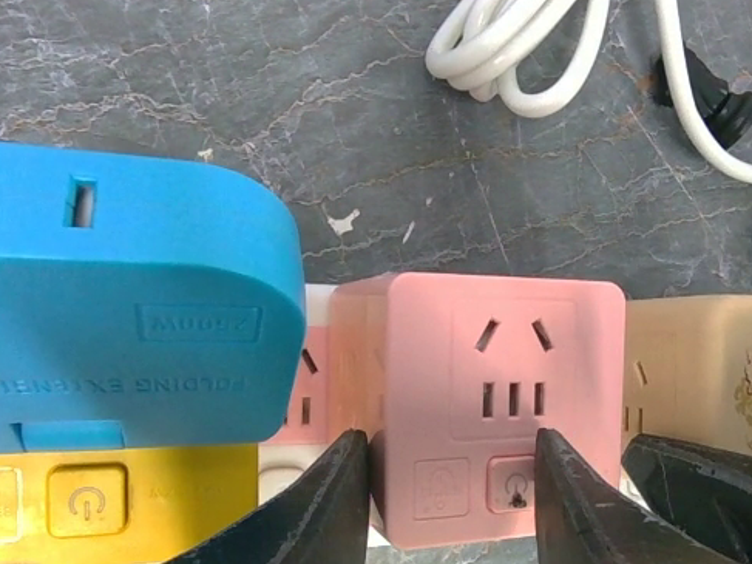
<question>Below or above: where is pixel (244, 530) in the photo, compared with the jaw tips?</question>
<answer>below</answer>
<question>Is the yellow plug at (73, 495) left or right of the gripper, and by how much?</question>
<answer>6.6 cm left</answer>
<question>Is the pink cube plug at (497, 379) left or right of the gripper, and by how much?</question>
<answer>1.0 cm right</answer>
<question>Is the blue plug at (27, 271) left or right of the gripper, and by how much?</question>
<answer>4.5 cm left</answer>
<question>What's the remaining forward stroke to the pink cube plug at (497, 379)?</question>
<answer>1.0 cm</answer>
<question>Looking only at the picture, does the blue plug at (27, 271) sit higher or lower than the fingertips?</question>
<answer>higher</answer>
